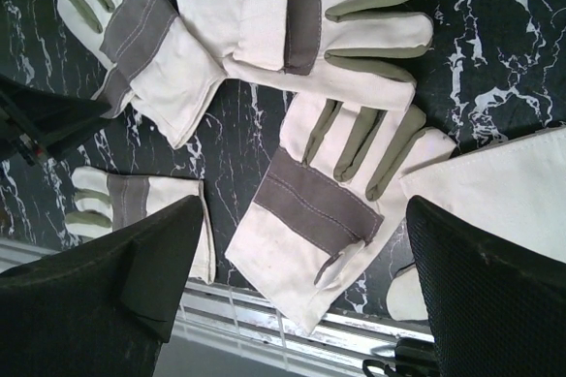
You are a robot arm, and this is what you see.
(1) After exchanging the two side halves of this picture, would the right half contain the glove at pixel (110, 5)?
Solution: Yes
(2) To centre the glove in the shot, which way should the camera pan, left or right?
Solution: Left
